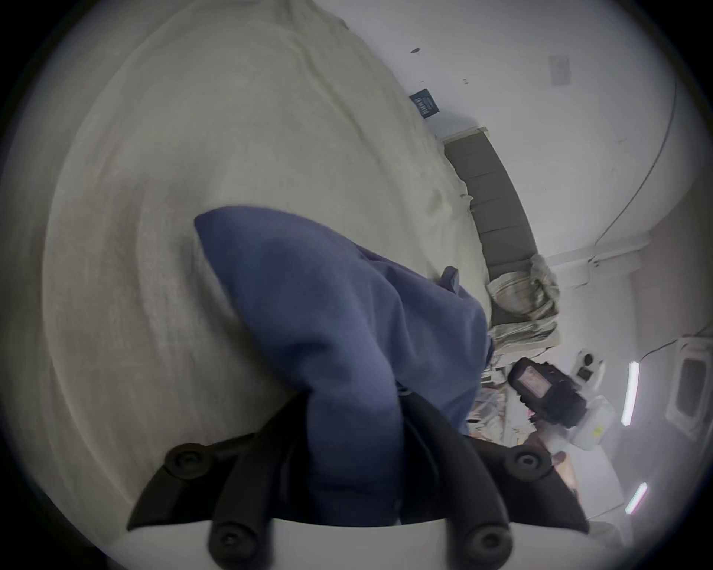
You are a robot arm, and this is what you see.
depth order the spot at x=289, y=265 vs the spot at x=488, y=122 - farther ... spot at x=488, y=122
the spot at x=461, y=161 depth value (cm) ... 91
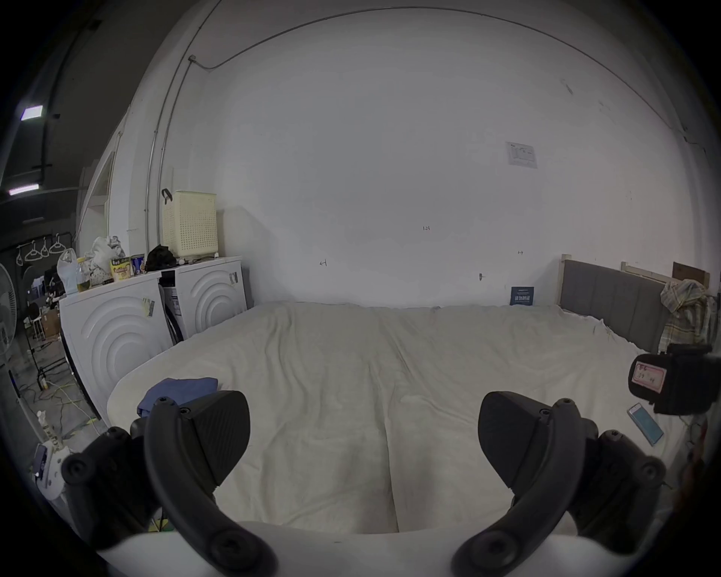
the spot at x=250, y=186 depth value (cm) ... 135
